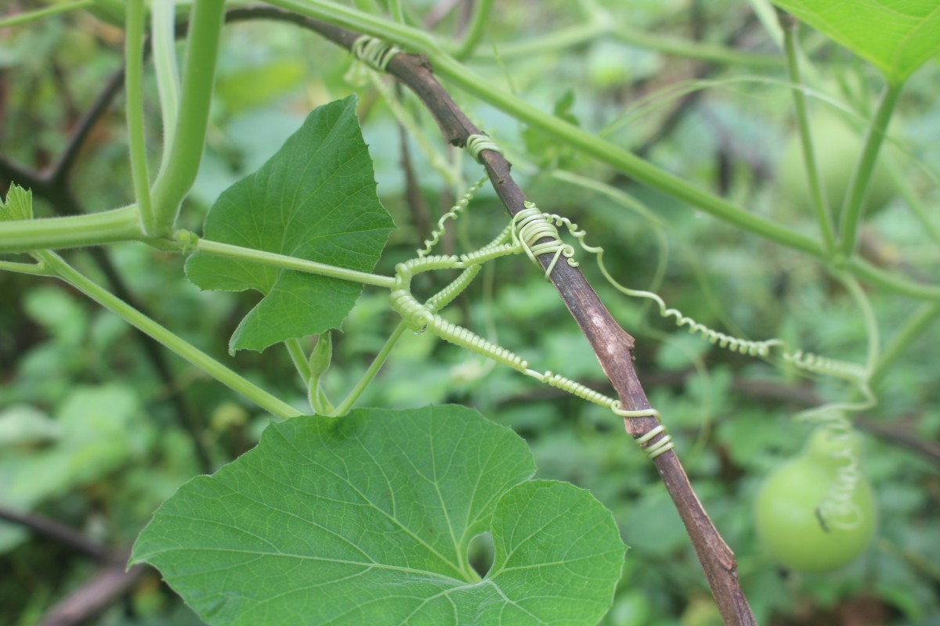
closer to camera: the large green leaf at (301, 227) or pixel (112, 429)? large green leaf at (301, 227)
How far does the thick green stem at (166, 337) lie from the point of view of this shot? Give it in centimeters. Digits only. 40.2
the depth at the young green gourd at (817, 505)? Give it in centimeters. Digits only. 60.0
Need the closer of pixel (779, 533) and pixel (771, 387) to the camera. pixel (779, 533)
For this image, determine the depth of pixel (663, 520). Give it in centimeters. Digits only. 73.8
